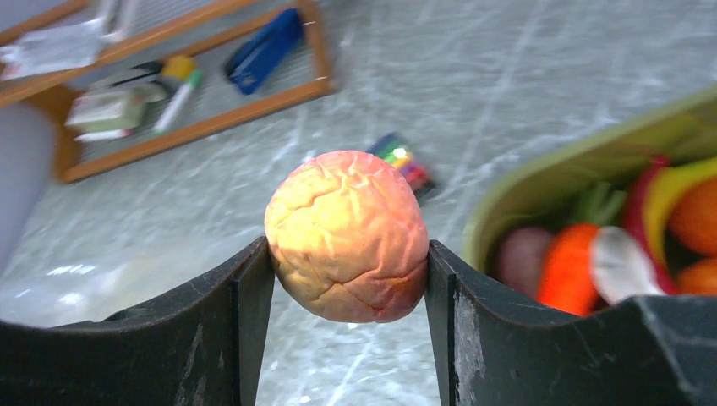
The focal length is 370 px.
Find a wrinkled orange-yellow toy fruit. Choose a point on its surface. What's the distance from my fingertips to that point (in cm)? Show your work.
Where the fingertips would meet: at (350, 247), depth: about 14.9 cm
Wrinkled orange-yellow toy fruit: at (347, 236), depth: about 11.8 cm
Forward = object depth - fingertip depth = 11.8 - 14.9 = -3.1 cm
Right of the fingertips: about 0.0 cm
Down from the fingertips: about -0.7 cm
Distance = sqrt(forward^2 + right^2 + down^2) = sqrt((-3.1)^2 + 0.0^2 + (-0.7)^2) = 3.2 cm
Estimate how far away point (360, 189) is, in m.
0.124
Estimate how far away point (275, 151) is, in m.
0.525
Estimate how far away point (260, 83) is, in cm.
54.9
